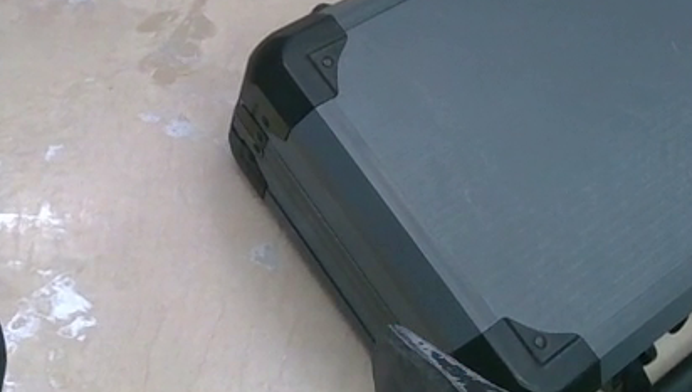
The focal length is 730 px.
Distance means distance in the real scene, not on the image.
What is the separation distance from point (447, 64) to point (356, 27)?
0.047m

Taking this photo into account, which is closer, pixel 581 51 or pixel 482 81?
pixel 482 81

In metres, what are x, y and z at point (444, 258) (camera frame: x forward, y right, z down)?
(0.319, 0.040, 0.027)

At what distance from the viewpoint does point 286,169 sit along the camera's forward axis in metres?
0.361

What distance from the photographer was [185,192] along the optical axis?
1.331 ft

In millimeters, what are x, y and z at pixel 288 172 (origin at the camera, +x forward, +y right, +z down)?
(362, -30, -12)

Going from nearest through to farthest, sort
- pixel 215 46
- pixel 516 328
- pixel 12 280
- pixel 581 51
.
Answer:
pixel 516 328 → pixel 12 280 → pixel 581 51 → pixel 215 46

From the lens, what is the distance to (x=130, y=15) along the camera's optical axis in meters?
0.442

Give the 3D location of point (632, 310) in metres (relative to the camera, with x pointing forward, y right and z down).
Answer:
(0.334, 0.121, 0.049)

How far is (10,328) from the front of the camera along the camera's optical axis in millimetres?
350

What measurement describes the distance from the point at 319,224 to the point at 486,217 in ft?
0.262

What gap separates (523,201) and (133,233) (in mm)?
201

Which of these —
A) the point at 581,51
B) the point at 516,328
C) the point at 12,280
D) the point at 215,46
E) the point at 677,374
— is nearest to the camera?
the point at 516,328

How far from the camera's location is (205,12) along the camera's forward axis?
457mm

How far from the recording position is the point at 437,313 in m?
0.316

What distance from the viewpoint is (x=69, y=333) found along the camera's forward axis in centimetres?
35.7

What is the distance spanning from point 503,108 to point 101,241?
0.711 ft

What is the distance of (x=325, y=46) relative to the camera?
345 mm

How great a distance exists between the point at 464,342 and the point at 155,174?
7.76 inches

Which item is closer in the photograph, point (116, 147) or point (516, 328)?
point (516, 328)

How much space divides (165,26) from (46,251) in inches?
6.41

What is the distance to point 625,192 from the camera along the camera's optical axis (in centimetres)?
35.8

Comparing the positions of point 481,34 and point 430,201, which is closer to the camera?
point 430,201
